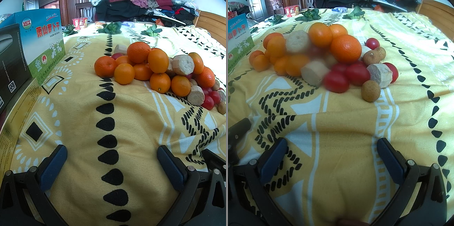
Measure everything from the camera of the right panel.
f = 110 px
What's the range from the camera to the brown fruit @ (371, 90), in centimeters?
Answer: About 11.2 cm
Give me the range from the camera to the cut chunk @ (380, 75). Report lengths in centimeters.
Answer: About 11.4 cm
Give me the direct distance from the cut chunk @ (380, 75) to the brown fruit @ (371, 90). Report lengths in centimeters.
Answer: About 2.4 cm
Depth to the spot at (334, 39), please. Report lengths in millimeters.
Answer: About 118 mm
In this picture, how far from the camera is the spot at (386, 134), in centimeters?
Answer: About 10.0 cm
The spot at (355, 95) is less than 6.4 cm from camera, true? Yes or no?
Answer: No
